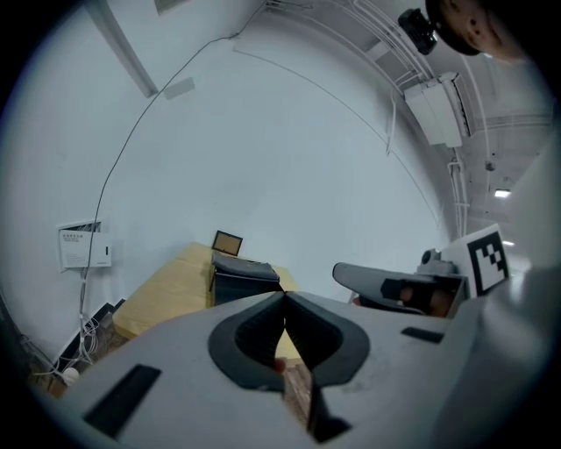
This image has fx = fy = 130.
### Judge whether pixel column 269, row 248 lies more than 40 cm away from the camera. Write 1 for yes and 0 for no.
1

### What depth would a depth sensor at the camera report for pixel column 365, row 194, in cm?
approximately 98.4 cm

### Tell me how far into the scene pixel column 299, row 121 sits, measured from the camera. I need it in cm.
approximately 74.1 cm

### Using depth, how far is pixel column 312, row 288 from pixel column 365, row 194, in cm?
approximately 87.9 cm

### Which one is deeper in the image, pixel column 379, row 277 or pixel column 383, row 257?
pixel column 383, row 257

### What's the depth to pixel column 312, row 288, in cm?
approximately 94.3 cm

